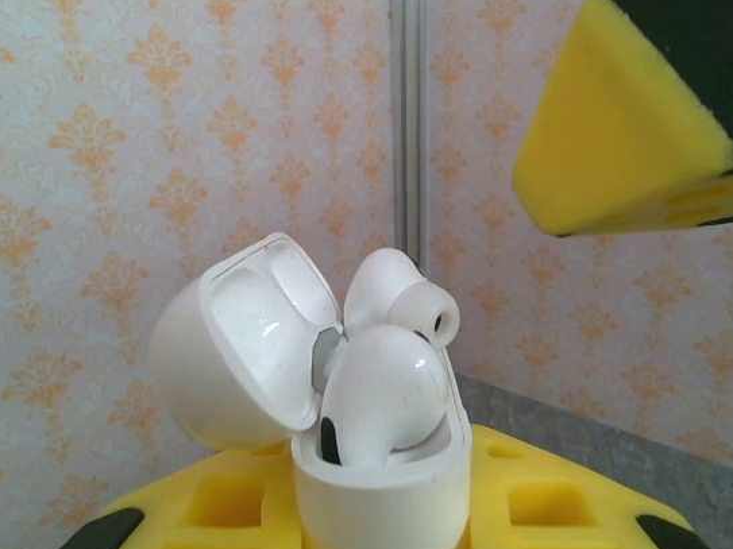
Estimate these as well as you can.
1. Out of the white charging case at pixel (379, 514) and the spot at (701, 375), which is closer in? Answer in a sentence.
Looking at the white charging case at pixel (379, 514) and the spot at (701, 375), what sits nearer the lens is the white charging case at pixel (379, 514).
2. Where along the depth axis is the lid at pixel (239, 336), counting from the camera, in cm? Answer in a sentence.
The depth of the lid at pixel (239, 336) is 5.6cm.
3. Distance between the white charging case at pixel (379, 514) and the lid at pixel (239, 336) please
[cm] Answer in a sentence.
Between the white charging case at pixel (379, 514) and the lid at pixel (239, 336), the distance is 2.3cm.
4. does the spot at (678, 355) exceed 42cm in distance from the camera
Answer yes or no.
Yes
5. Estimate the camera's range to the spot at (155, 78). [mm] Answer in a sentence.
The spot at (155, 78) has a depth from the camera of 460mm.
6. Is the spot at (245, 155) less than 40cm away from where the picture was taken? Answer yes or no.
No
